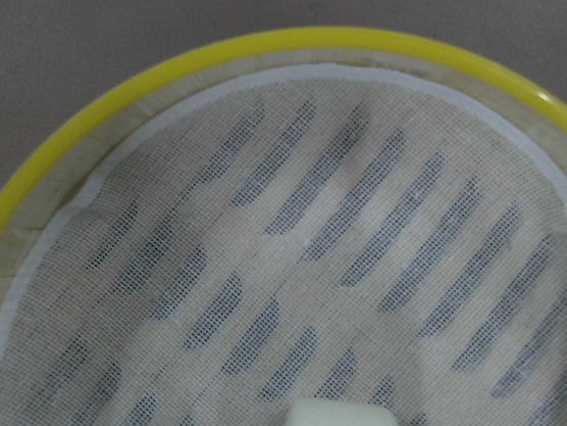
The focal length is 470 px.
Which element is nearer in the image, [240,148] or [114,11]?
[240,148]

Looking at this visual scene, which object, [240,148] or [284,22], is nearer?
[240,148]

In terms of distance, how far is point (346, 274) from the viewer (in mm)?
173

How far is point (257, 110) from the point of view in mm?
172

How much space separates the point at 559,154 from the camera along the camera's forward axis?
0.543ft

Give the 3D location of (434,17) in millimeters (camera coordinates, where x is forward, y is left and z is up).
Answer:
(202, -65, 83)

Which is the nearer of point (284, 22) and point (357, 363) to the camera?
point (357, 363)

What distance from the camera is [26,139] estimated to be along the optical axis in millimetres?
205

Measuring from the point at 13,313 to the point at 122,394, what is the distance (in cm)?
4.7

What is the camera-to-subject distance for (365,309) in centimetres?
17.3

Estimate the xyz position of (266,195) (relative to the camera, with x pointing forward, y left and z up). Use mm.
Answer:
(174, 6, 6)

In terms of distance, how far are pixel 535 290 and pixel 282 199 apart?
98 mm

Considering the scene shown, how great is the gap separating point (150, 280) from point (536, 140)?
0.487 feet

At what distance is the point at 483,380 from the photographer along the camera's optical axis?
16.8 centimetres

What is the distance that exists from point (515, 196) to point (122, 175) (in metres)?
0.142

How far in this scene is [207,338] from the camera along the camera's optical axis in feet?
0.571

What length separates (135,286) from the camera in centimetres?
17.4

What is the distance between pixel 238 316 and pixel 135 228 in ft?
0.161

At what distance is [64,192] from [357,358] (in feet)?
0.393

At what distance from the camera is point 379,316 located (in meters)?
0.172

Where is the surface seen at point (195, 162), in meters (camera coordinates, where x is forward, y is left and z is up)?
(0.172, 0.032, 0.018)
